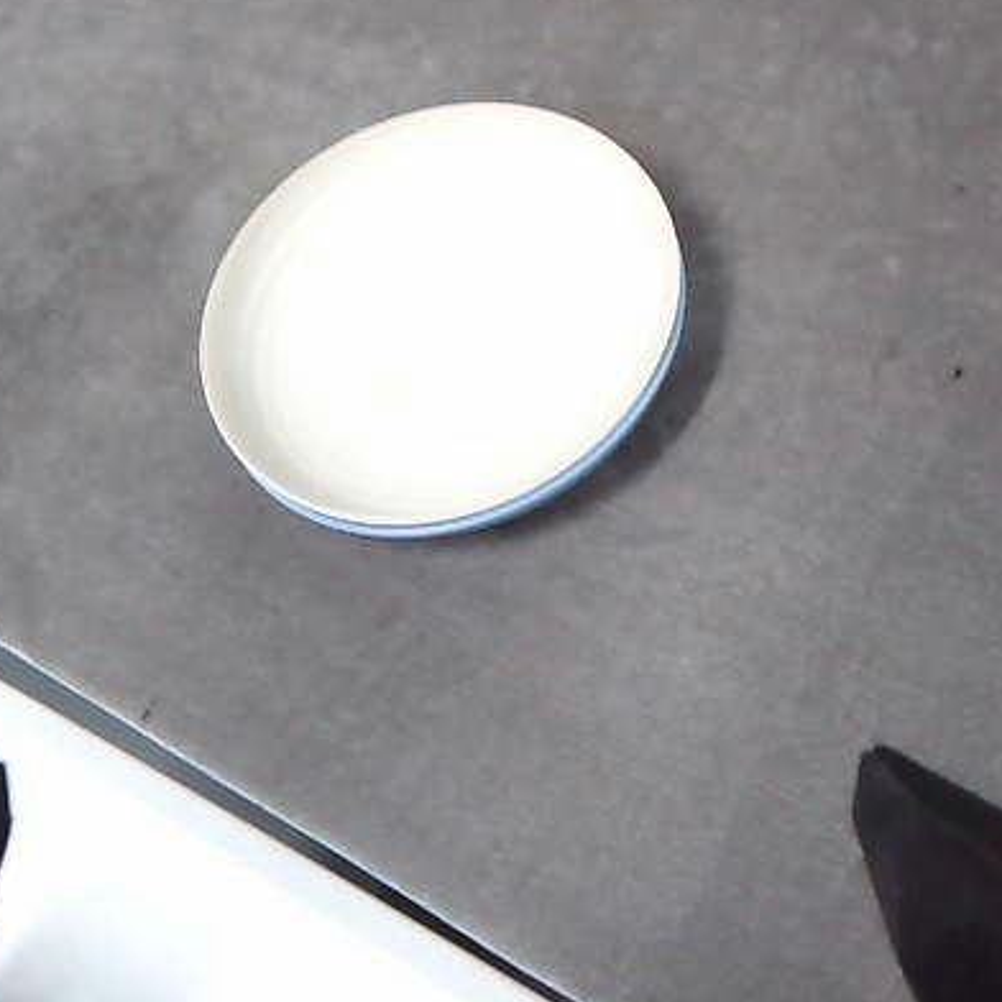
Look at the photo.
So which is further, the white plate @ [438, 313] or the blue plate @ [617, 425]?
=> The white plate.
I'd like to know the width of the blue plate @ [617, 425].
=> 0.203 m.
width check, the white plate @ [438, 313] vs 0.46 m: is it wider
Return a boolean.
=> False
What's the length of the vector from the white plate @ [438, 313] to the blue plate @ [617, 425]?
=> 0.115 m.
